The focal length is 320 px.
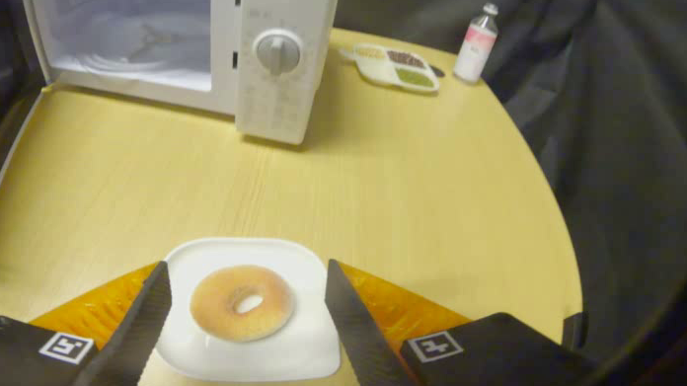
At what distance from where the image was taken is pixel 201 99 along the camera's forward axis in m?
0.334

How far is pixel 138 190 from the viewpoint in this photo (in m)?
0.268

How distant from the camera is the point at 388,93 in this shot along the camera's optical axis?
1.684 feet

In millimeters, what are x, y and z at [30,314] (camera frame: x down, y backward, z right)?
(141, -149, -238)

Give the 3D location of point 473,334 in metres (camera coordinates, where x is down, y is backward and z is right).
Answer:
(0.054, -0.090, 0.046)

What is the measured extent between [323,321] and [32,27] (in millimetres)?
512

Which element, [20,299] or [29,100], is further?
[29,100]

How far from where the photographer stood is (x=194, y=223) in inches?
10.58

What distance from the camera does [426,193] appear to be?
37.8 cm

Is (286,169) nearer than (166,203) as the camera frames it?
No

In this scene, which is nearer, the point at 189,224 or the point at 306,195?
the point at 189,224

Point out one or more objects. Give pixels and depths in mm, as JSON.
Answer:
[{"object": "round knob", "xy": [276, 52], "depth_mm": 255}]

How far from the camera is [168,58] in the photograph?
1.120ft

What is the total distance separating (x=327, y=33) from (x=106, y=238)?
299 mm

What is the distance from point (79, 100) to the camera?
305mm

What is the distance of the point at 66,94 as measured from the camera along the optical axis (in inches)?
11.88

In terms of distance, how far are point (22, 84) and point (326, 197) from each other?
16.68 inches

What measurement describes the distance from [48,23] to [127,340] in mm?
446
